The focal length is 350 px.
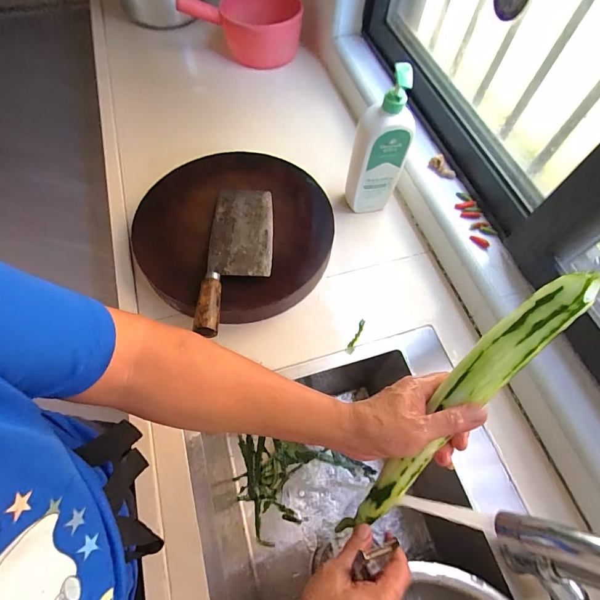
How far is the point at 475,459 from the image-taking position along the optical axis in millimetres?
483

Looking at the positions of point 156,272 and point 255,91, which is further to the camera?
point 255,91

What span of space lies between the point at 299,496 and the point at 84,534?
1.599ft

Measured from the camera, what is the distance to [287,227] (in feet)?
2.133

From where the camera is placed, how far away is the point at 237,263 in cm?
58.7

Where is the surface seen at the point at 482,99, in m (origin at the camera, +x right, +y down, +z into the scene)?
(0.383, -0.422, 0.737)

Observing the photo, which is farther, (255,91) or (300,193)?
(255,91)

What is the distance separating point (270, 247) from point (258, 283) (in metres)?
0.079

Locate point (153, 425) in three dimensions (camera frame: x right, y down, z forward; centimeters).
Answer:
(-20.7, 17.8, 49.5)

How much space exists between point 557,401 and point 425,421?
1.267ft

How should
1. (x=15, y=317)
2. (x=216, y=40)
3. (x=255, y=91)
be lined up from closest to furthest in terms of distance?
(x=15, y=317) → (x=216, y=40) → (x=255, y=91)

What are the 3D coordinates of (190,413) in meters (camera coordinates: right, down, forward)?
(-0.106, 0.110, 0.338)

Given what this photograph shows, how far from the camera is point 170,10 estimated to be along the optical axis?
88.3cm

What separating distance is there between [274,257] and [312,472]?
1.409ft

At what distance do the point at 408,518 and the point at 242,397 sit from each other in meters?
0.534

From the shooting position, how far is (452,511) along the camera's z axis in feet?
1.050

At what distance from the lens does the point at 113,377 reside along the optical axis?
0.310 metres

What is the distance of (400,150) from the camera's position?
0.595 m

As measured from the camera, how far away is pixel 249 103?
1099mm

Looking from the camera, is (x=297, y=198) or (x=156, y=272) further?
(x=297, y=198)

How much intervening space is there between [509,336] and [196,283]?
44.4 centimetres

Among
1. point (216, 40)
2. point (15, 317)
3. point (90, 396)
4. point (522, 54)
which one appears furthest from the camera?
point (216, 40)

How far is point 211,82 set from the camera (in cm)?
107.5
